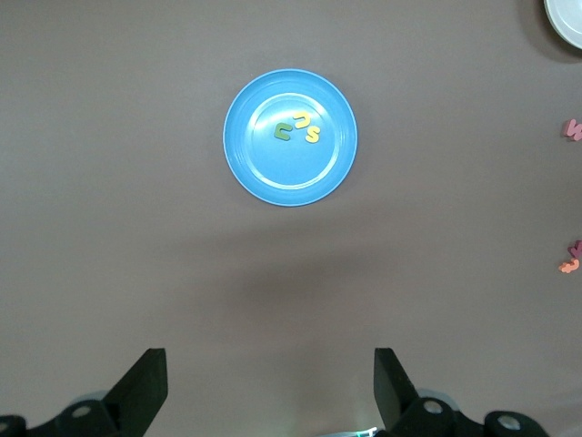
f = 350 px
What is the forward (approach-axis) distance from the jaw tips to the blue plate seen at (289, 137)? 383 mm.
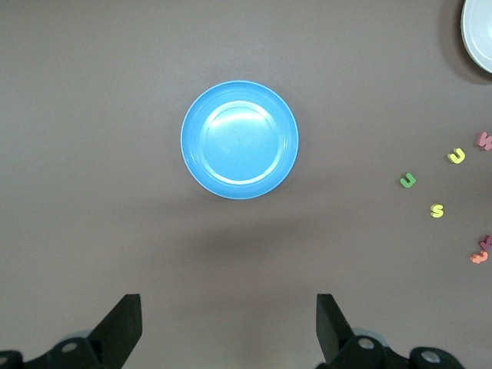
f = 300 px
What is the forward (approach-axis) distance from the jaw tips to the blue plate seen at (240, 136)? 362 mm.
